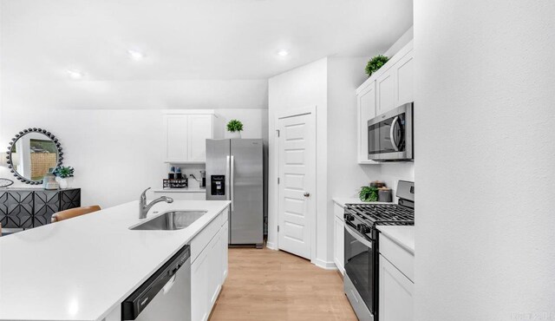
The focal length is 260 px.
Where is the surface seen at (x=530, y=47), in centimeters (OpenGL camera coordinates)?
(57, 25, -57)

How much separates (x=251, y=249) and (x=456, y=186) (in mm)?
3612

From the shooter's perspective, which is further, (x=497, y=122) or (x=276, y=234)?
(x=276, y=234)

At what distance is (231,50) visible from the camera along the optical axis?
3.23 metres

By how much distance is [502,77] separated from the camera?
643mm

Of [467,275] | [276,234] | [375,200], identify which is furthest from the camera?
[276,234]

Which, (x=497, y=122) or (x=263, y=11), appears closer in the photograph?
(x=497, y=122)

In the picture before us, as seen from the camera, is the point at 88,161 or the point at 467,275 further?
the point at 88,161

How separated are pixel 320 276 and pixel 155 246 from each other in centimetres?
226

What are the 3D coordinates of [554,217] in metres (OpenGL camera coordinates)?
(0.56, -0.12, -0.52)

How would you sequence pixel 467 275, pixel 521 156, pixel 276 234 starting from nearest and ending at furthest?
pixel 521 156 → pixel 467 275 → pixel 276 234

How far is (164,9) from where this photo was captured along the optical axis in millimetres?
2326

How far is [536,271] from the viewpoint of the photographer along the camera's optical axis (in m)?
0.55

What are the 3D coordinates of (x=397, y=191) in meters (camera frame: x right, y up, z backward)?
(1.21, -0.31, -2.57)

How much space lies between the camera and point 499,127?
0.65 metres

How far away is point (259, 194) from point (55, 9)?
10.4 feet

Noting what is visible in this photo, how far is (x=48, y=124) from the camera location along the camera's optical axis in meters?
5.11

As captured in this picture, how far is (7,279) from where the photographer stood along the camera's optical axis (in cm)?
95

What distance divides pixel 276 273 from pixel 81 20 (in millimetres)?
3407

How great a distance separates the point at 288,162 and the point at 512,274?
321 centimetres

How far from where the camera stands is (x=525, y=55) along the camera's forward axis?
23.0 inches

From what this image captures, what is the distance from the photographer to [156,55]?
3.39 m

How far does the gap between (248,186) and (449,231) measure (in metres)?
3.47
